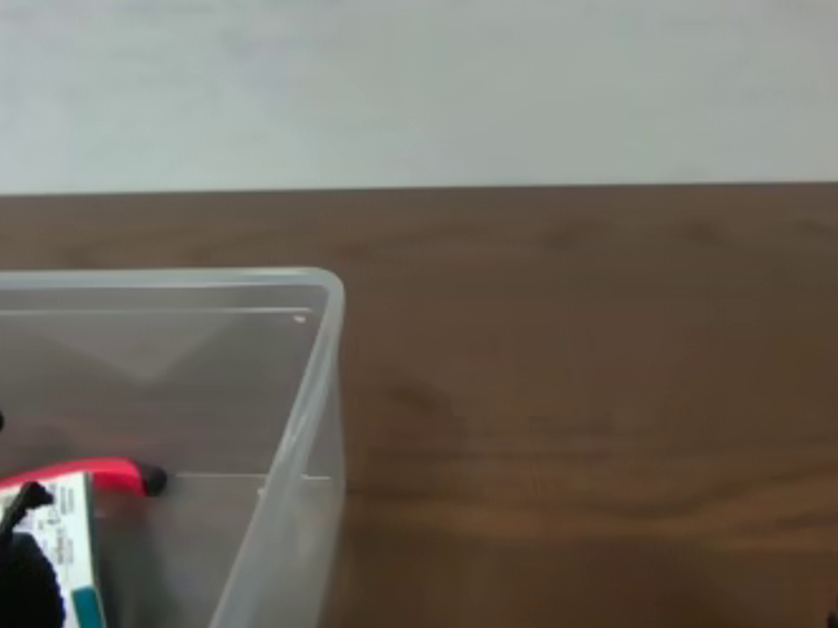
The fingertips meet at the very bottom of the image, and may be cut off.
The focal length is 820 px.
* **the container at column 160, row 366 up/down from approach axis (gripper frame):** Down: 92 millimeters.
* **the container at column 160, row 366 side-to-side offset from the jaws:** Left: 117 millimeters.
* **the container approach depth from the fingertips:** 221 millimeters.
